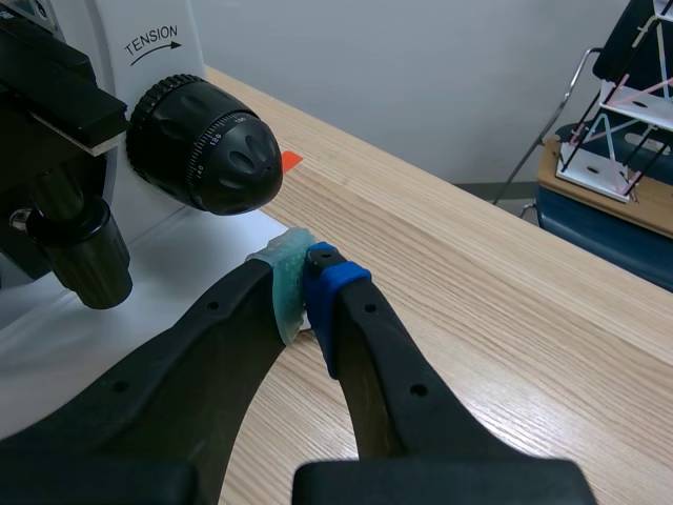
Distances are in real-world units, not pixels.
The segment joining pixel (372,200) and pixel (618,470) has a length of 10 in.
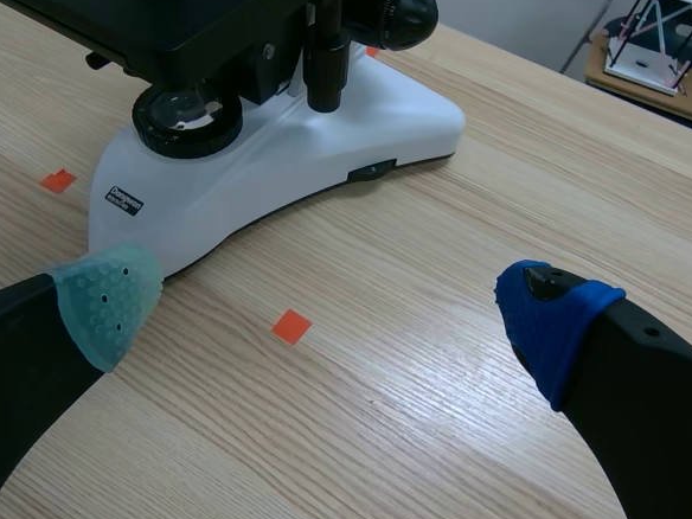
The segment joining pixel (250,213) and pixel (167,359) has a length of 4 in.
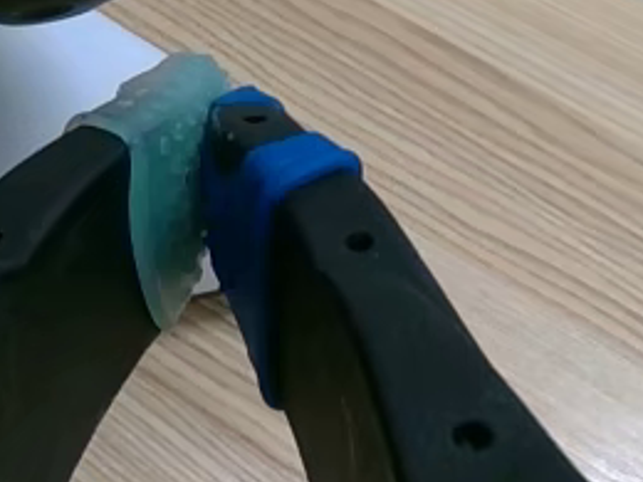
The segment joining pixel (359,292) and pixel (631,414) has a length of 9 in.
